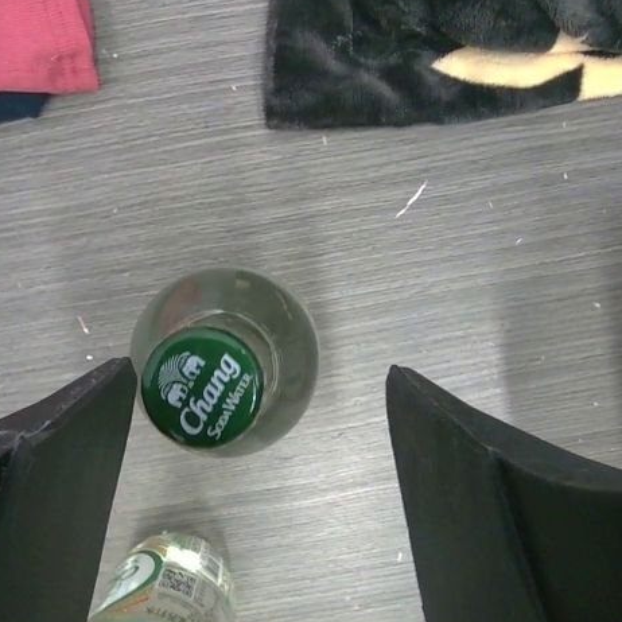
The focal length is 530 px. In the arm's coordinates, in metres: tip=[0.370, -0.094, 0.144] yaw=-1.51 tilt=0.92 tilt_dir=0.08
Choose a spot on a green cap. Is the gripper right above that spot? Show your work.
Green cap: pixel (202, 377)
Where the gripper would land: (259, 373)
Offset right in the image ≈ -0.011 m
Offset up in the image ≈ 0.002 m
Image right, in the arm's axes = (cos(yaw), sin(yaw)) = (cos(-1.51), sin(-1.51)) = (0.061, -0.998)
Image up, in the arm's axes = (-sin(yaw), cos(yaw)) = (0.998, 0.061)
Move = offset right · image right + offset up · image up = -0.011 · (0.061, -0.998) + 0.002 · (0.998, 0.061) = (0.001, 0.011) m
Goal = tip + move = (0.370, -0.094) + (0.001, 0.011) = (0.371, -0.083) m
Distance to move = √(0.001² + 0.011²) = 0.011 m
Lined up (within 0.02 m)? 0.011 < 0.02, so yes
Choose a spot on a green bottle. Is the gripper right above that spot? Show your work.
Green bottle: pixel (226, 352)
Where the gripper would land: (259, 373)
Offset right in the image ≈ -0.007 m
Offset up in the image ≈ 0.007 m
Image right, in the arm's axes = (cos(yaw), sin(yaw)) = (cos(-1.51), sin(-1.51)) = (0.061, -0.998)
Image up, in the arm's axes = (-sin(yaw), cos(yaw)) = (0.998, 0.061)
Move = offset right · image right + offset up · image up = -0.007 · (0.061, -0.998) + 0.007 · (0.998, 0.061) = (0.007, 0.007) m
Goal = tip + move = (0.370, -0.094) + (0.007, 0.007) = (0.377, -0.087) m
Distance to move = √(0.007² + 0.007²) = 0.010 m
Lined up (within 0.02 m)? 0.010 < 0.02, so yes
